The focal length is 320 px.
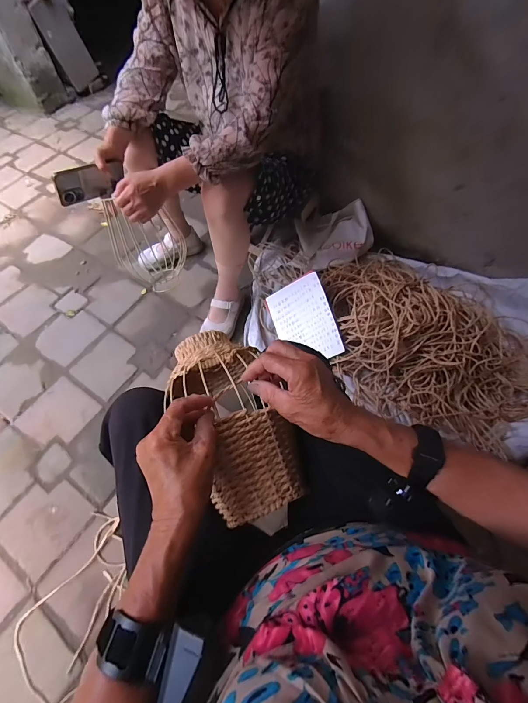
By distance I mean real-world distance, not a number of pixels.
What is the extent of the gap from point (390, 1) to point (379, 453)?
1023mm

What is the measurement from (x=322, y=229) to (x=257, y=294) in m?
0.38

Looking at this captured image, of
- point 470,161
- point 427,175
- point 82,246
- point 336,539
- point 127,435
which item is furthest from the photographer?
point 82,246

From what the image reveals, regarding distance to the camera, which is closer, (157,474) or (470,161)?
(157,474)

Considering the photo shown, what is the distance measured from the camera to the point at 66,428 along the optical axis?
0.96 m

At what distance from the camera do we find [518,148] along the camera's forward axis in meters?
0.84

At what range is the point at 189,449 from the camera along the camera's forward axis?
0.31 metres

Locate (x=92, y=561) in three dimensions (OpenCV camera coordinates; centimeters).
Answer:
(-41.8, 51.4, 78.7)

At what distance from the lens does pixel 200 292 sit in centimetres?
121.4

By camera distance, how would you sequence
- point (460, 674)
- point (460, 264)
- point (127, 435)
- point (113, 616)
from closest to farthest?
point (460, 674) → point (113, 616) → point (127, 435) → point (460, 264)

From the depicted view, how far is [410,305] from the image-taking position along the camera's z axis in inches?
38.93

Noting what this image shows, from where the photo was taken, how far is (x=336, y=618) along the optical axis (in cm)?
24.1

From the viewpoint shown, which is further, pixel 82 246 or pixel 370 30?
pixel 82 246

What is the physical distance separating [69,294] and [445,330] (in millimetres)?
1314

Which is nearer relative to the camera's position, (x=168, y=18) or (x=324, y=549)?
(x=324, y=549)

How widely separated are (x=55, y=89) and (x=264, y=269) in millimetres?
1858

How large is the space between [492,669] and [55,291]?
1.45m

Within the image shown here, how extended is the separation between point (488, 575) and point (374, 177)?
3.914 ft

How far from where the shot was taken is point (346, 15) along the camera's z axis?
0.82 m

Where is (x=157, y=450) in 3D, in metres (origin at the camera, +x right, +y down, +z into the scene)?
(-0.100, 0.093, 0.304)

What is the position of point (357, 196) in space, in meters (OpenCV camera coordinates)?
(0.347, -0.578, 1.199)

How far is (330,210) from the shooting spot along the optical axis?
1.28 m

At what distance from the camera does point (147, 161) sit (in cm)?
90.0
